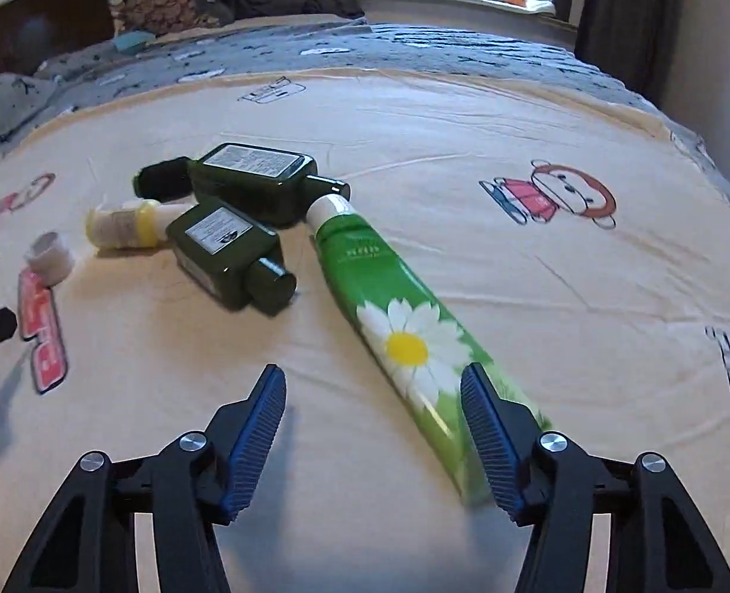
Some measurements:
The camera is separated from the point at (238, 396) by 0.14 m.
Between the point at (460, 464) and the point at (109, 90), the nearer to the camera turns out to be the point at (460, 464).
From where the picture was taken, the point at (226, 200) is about 0.21 m away.
